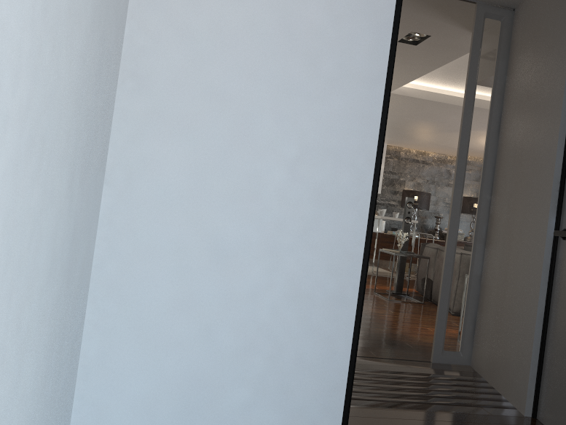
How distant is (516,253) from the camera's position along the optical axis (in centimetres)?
368

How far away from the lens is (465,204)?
14.2ft

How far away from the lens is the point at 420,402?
10.9 feet

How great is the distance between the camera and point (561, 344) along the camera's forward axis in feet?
9.92

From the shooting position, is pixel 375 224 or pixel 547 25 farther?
pixel 375 224

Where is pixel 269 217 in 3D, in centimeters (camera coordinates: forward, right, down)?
(189, -4, 1)

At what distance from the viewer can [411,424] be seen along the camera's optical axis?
292cm

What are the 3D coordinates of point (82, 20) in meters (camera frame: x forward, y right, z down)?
(1.19, -0.36, -0.35)

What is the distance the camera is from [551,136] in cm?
333

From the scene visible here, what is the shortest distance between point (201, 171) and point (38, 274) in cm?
79

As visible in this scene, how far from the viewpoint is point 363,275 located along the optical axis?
197 centimetres

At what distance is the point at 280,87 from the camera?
1.89 meters

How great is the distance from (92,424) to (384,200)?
11.8 m

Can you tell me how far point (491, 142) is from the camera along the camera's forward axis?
4325 mm

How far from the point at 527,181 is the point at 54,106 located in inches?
123

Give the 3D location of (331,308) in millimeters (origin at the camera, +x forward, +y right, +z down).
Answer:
(1929, 147, 289)

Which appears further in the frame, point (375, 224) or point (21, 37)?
point (375, 224)

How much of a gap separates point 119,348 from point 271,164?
667 millimetres

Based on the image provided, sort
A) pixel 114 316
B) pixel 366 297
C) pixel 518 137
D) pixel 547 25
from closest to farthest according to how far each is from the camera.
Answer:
pixel 114 316, pixel 547 25, pixel 518 137, pixel 366 297

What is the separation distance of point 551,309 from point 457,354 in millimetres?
1258

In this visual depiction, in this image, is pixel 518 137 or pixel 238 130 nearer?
pixel 238 130

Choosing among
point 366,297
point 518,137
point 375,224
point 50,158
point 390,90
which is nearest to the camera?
point 50,158

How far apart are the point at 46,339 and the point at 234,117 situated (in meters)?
0.84
